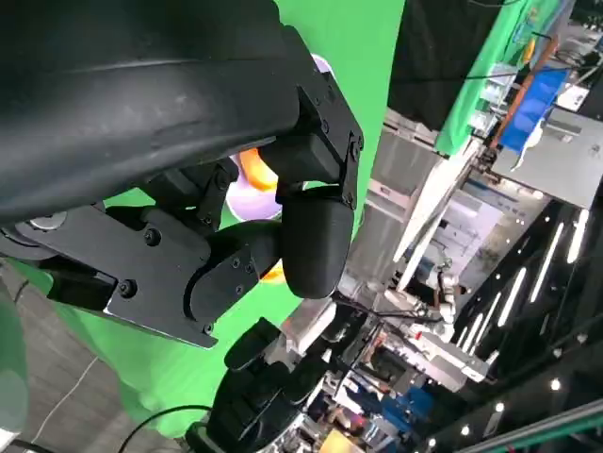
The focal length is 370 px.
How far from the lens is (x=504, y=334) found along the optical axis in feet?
16.654

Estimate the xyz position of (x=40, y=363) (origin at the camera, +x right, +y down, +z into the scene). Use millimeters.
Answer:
(-934, 479, 1290)

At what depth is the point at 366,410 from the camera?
3901mm

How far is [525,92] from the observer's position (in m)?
1.032

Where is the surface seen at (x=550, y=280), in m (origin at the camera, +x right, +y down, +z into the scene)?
(3.176, 0.689, 4.781)

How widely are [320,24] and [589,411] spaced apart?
13.203 ft

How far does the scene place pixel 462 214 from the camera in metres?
6.499

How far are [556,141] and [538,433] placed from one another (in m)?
3.302

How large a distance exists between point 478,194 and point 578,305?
2750 millimetres

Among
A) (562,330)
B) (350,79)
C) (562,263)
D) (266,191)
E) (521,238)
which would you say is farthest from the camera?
(521,238)

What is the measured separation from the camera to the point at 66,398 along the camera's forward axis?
4.854 ft

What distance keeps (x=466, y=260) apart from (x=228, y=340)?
6.460m

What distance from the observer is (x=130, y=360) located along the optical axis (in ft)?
1.343

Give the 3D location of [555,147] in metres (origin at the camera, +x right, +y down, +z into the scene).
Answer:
(0.980, -0.317, 1.447)

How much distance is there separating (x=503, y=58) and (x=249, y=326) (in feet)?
3.152

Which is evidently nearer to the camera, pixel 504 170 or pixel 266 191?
pixel 266 191

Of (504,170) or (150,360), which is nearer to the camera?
(150,360)

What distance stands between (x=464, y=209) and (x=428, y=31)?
6050 millimetres

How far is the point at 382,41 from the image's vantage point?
540 millimetres

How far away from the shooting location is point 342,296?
112.79 inches

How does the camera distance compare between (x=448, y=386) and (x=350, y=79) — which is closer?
(x=350, y=79)

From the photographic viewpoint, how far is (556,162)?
54.99 inches

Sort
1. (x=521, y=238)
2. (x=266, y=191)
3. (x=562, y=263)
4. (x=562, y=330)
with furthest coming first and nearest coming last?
(x=521, y=238)
(x=562, y=263)
(x=562, y=330)
(x=266, y=191)
